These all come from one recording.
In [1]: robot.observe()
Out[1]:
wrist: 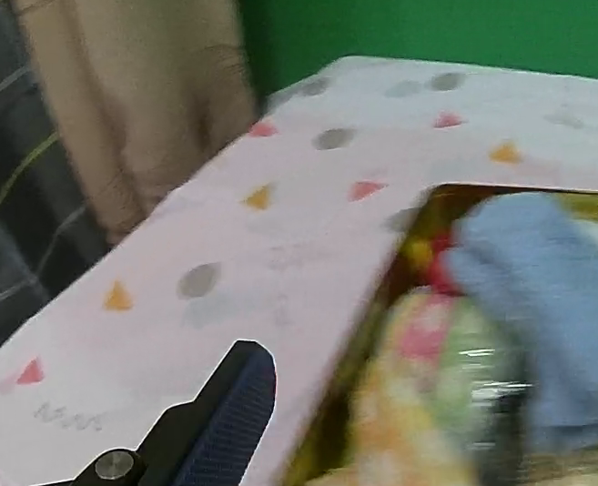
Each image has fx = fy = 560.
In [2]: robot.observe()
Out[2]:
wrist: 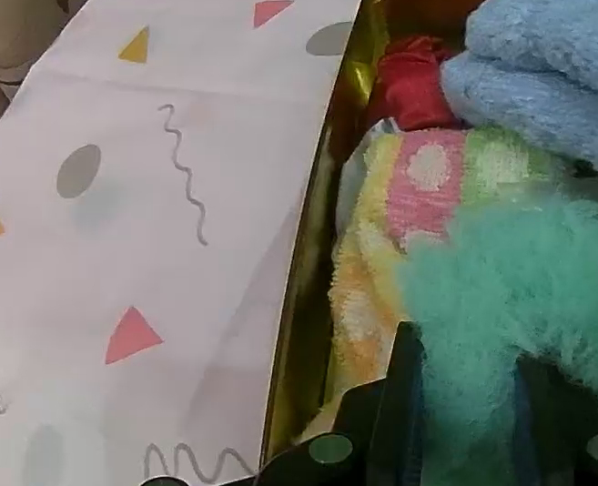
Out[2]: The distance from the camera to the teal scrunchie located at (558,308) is 105 mm.
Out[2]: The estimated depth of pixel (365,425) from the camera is 93 mm.
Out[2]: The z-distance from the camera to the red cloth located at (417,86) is 193 mm.
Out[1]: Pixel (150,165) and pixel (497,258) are 429 mm apart.
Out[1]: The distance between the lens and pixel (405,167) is 418 mm.
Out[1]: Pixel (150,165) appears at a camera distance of 551 mm.
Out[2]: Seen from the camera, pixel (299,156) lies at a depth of 242 mm.
